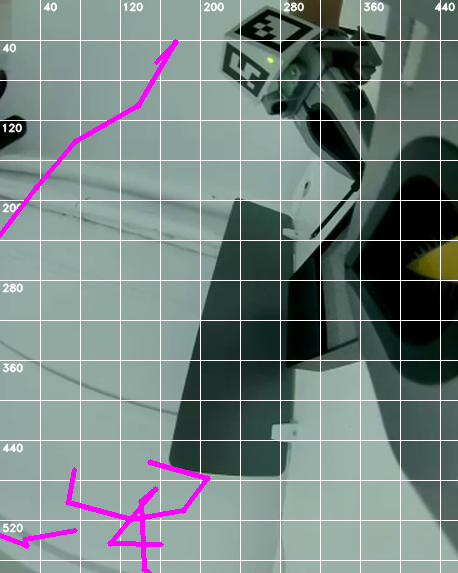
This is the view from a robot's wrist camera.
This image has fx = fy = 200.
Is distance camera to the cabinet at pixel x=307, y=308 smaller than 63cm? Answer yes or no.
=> Yes
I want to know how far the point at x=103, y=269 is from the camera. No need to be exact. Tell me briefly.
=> About 61cm from the camera.
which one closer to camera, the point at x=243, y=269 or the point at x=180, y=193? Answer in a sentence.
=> The point at x=243, y=269 is nearer.
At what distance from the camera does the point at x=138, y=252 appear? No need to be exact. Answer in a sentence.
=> It's roughly 67cm from the lens.
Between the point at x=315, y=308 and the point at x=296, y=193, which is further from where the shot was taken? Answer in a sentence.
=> The more distant is the point at x=296, y=193.
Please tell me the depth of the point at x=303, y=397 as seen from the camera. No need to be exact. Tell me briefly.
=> Roughly 40cm.
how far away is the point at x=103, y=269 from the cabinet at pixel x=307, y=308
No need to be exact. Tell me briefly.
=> Just about 62cm.
